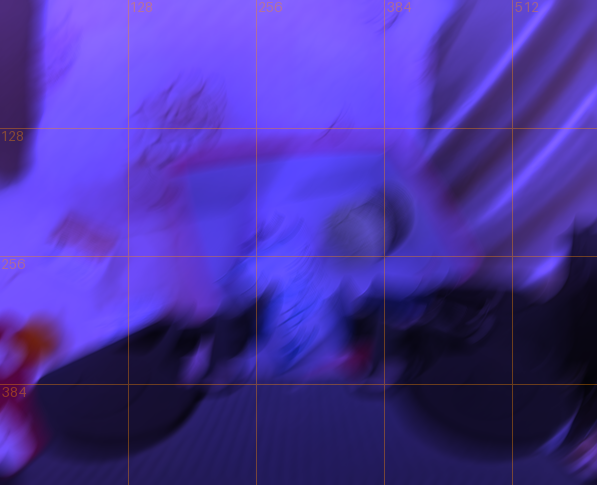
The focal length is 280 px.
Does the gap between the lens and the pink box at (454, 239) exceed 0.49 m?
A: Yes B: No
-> B
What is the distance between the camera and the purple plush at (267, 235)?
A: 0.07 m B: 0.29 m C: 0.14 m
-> B
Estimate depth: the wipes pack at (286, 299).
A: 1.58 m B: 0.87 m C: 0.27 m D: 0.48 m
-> C
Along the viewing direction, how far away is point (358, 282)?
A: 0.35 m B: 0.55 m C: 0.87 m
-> A
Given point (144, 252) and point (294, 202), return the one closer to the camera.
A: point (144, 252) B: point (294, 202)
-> A
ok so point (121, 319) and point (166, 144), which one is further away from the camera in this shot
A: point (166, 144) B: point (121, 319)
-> A
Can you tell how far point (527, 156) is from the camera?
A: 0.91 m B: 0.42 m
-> B
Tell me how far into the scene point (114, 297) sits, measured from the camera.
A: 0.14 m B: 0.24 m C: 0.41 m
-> B
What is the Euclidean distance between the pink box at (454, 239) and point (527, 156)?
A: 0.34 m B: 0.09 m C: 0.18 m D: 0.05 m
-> A
